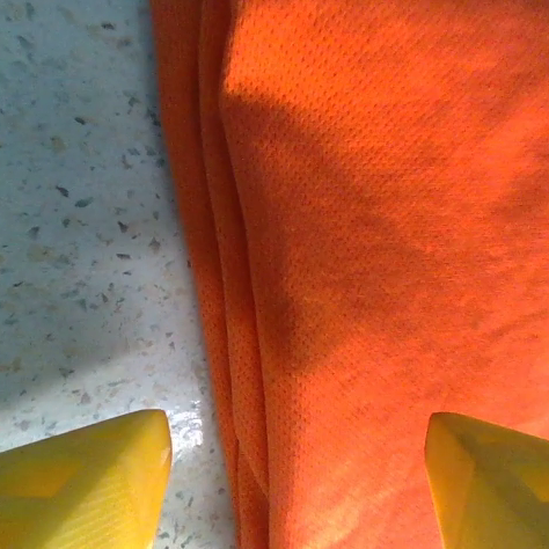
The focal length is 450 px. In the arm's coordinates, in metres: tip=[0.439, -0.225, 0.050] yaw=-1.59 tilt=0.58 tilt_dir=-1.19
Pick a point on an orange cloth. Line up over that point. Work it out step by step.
Orange cloth: at (418, 175)
Spot straight below the gripper: (269, 408)
Gap right in the picture: about 0.041 m
Gap up in the picture: about 0.051 m
Picture right, in the arm's axes = (cos(yaw), sin(yaw)) = (cos(-1.59), sin(-1.59)) = (-0.019, -1.000)
Picture up, in the arm's axes = (-sin(yaw), cos(yaw)) = (1.000, -0.019)
Move = gap right * picture right + gap up * picture up = 0.041 * (-0.019, -1.000) + 0.051 * (1.000, -0.019) = (0.050, -0.042) m
Goal = tip + move = (0.439, -0.225) + (0.050, -0.042) = (0.489, -0.267) m
Distance to move = sqrt(0.050^2 + (-0.042)^2) = 0.065 m
Already lined up (within 0.02 m)? 0.065 >= 0.02, so no
